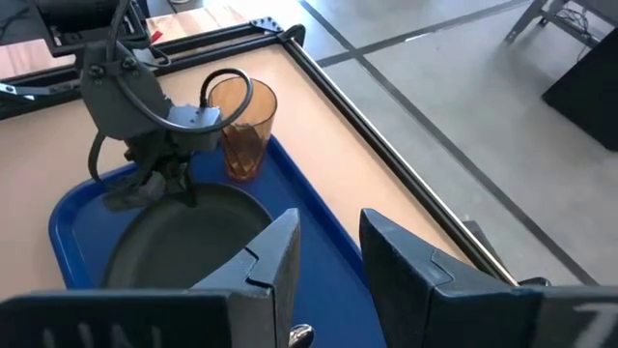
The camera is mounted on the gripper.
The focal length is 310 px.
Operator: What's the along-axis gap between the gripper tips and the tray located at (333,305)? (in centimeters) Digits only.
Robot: 25.6
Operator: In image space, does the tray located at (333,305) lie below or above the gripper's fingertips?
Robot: below
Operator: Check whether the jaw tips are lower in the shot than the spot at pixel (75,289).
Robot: no
